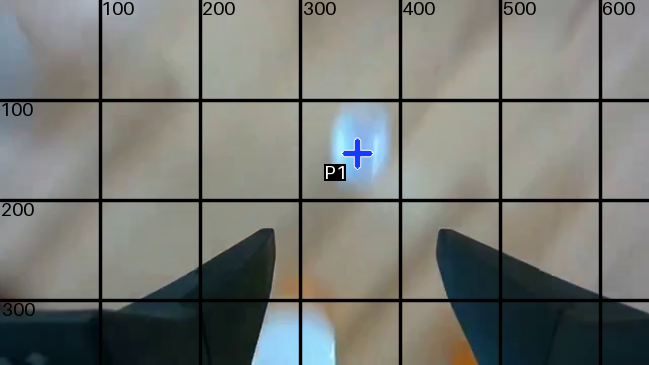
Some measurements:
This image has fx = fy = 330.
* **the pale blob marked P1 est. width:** 4.2 centimetres
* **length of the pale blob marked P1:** 6.3 centimetres
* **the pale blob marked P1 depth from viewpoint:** 23.7 centimetres
